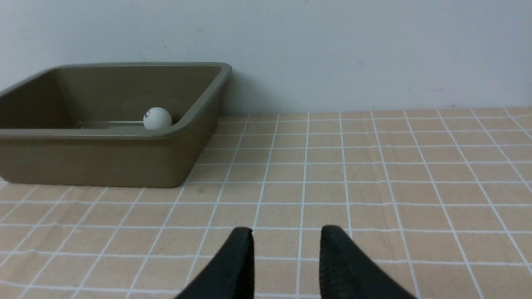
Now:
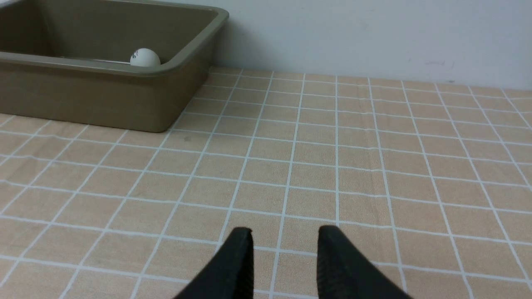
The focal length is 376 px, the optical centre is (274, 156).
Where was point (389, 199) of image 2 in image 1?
[402, 232]
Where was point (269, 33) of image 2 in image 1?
[271, 79]
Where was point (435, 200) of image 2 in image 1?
[448, 228]
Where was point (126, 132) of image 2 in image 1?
[143, 190]
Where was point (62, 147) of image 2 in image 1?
[84, 211]
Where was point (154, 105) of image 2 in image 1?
[167, 163]
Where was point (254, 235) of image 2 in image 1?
[272, 281]
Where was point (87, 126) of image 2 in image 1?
[107, 188]
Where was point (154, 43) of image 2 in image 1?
[165, 100]
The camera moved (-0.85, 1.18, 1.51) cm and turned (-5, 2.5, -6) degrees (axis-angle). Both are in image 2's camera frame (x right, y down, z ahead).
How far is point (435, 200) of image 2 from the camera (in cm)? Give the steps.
Same point in image 1: (448, 228)
Lens distortion: small
Corrected for the turn = (448, 228) rotated by (5, -2.5, 6) degrees = (420, 210)
Disparity in x = 420 - 435 = -15 px
Pixels from centre = 420 - 274 = 146 px
Depth = (focal length × move right - pixels from centre × move ahead) / disparity = (376 × (-0.85) - 146 × 1.51) / (-15) = (-319.6 - 220.46) / (-15) = -540.06 / (-15) = 36.0 cm
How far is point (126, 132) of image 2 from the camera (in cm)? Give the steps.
Same point in image 1: (143, 190)
Lens distortion: small
Corrected for the turn = (143, 190) rotated by (5, -2.5, 6) degrees = (124, 143)
Disparity in y = 143 - 132 = 11 px
Pixels from centre = 143 - 156 = -13 px
Depth = (focal length × move down - pixels from centre × move ahead) / disparity = (376 × 1.18 - (-13) × 1.51) / 11 = (443.68 - (-19.63)) / 11 = 463.31 / 11 = 42.1 cm
